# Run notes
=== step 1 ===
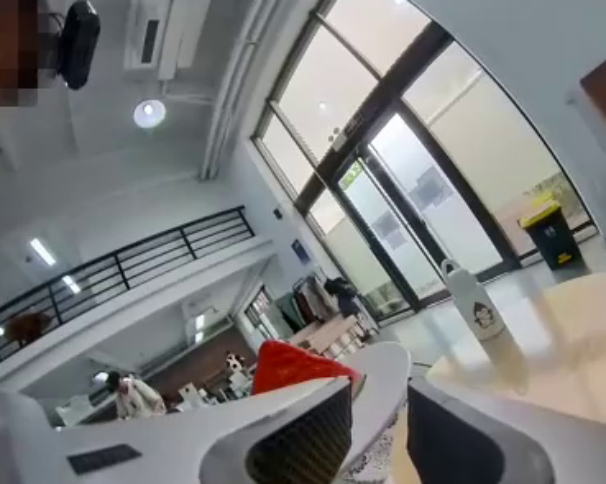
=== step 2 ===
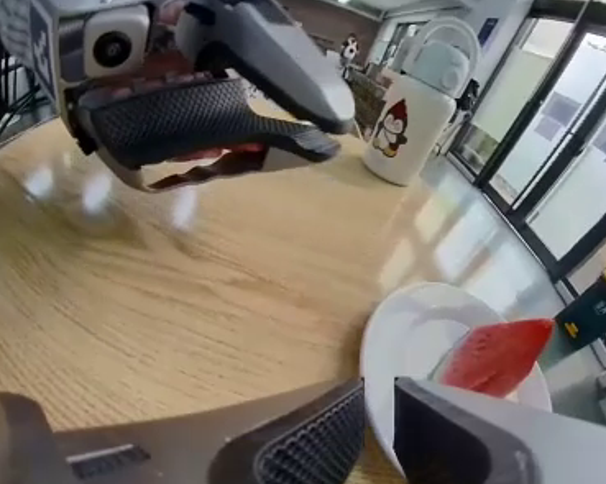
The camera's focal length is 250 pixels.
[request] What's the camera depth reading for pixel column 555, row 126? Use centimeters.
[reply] 153
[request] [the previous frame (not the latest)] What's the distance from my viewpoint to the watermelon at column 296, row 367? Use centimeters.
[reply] 16
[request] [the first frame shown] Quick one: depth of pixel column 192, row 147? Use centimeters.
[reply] 541
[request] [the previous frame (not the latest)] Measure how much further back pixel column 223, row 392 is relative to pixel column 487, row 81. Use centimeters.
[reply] 470
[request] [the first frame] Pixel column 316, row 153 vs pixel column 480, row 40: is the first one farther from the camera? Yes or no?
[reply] Yes.
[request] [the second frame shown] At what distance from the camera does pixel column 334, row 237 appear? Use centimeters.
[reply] 19
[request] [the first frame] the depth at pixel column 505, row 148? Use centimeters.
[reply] 181
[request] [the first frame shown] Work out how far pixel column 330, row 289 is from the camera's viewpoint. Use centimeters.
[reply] 369
